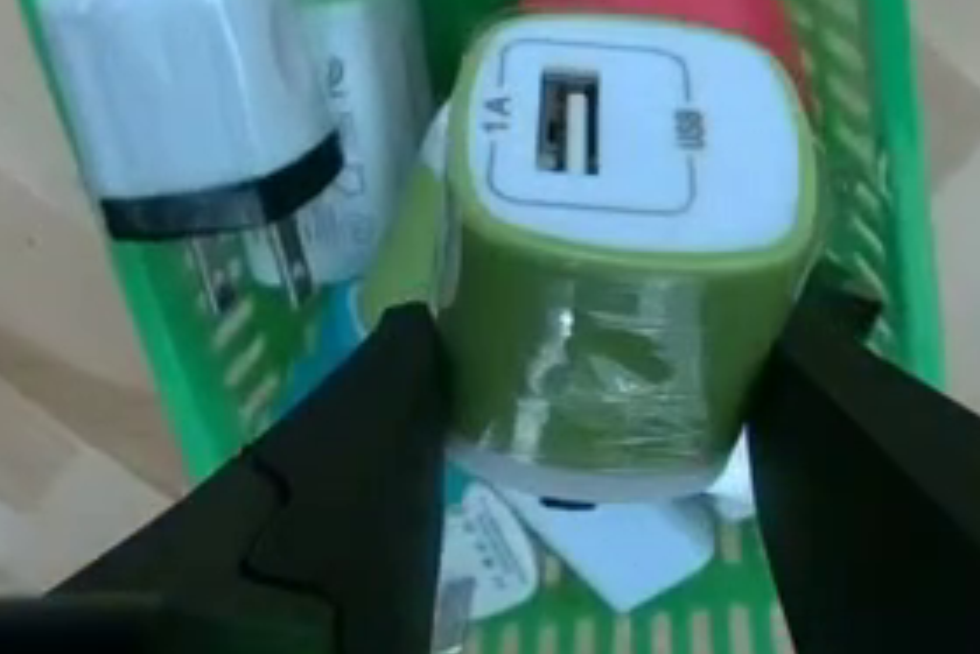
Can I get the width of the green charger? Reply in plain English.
Maybe 3 cm.
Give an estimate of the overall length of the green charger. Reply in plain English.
It's about 4 cm long.
